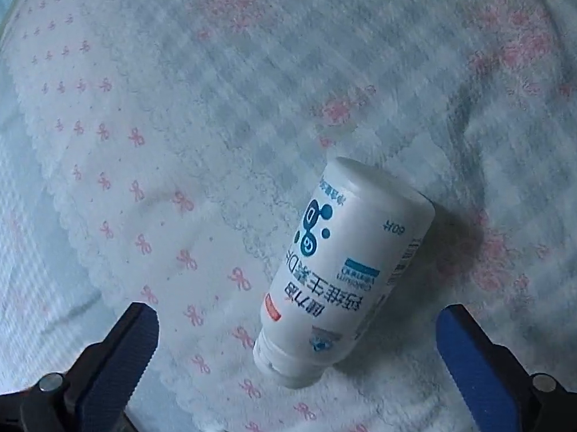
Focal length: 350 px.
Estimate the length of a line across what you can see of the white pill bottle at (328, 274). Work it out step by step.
Physical size ≈ 4.4 cm
Endpoints: (286, 253), (383, 302)
Size in pixels = √((383 - 286)² + (302 - 253)²) = 109 px
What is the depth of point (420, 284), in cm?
15.5
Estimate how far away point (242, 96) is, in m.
0.183
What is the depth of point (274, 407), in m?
0.197
